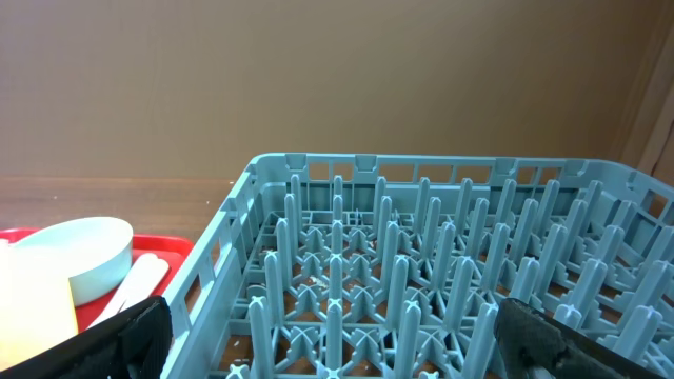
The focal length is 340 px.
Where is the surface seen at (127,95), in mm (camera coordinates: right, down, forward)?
(-355, -161, 585)

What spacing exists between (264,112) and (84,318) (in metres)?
0.39

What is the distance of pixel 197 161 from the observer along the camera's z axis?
0.63 meters

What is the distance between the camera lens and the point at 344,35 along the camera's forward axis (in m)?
0.54

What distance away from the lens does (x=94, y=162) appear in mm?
636

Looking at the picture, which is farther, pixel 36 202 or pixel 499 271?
pixel 36 202

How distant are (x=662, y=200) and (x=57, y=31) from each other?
0.88 m

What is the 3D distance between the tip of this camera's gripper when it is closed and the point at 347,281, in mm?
296

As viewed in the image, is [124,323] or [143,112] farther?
[143,112]

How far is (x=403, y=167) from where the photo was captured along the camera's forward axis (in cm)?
47.8

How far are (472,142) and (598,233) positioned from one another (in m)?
0.24

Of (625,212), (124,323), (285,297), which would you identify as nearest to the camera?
(124,323)

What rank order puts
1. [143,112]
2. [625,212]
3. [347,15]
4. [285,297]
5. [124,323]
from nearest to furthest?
[124,323]
[285,297]
[625,212]
[347,15]
[143,112]

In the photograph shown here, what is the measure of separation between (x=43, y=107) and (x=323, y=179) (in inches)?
20.77

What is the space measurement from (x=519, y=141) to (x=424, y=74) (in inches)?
8.43

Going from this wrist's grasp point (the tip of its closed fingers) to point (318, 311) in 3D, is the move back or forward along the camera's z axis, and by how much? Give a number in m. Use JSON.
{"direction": "forward", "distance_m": 0.245}

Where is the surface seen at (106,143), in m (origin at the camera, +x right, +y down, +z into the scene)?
(-0.416, -0.082, 0.621)

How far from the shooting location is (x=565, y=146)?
23.93 inches

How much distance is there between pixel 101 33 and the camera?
21.42 inches

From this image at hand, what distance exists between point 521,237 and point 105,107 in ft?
2.24

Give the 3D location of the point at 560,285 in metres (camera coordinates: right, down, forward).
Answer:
(0.258, 0.111, 0.384)

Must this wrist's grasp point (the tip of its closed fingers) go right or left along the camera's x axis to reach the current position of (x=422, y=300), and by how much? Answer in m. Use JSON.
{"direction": "right", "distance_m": 0.091}

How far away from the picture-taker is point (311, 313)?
34.5 cm

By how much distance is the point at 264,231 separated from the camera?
1.485ft

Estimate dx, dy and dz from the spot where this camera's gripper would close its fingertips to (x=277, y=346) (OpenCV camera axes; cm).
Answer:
(-5.1, 10.9, 21.3)

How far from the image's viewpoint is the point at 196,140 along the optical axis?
61.5 centimetres

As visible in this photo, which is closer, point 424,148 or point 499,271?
point 499,271
